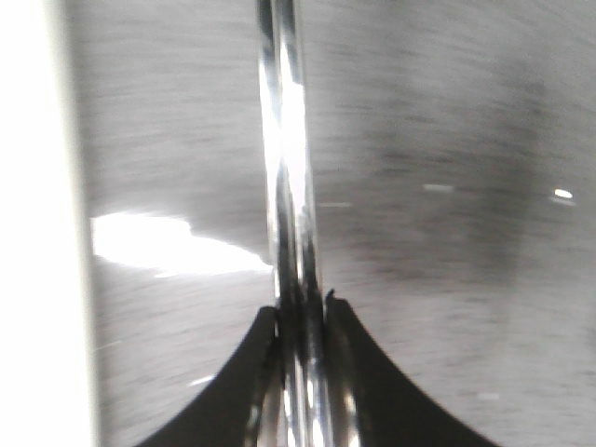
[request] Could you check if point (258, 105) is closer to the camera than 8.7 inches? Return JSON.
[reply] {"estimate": true}
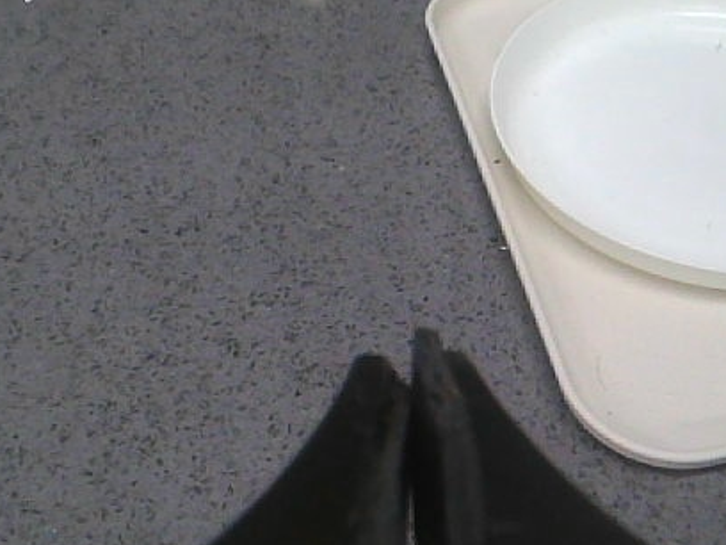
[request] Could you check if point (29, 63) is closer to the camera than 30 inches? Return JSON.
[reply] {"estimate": true}
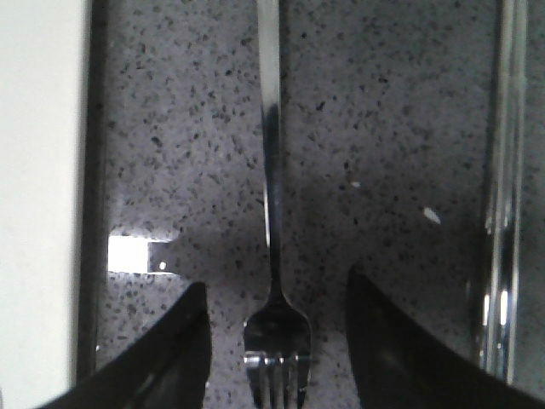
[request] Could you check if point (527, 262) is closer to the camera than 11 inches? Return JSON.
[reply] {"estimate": true}
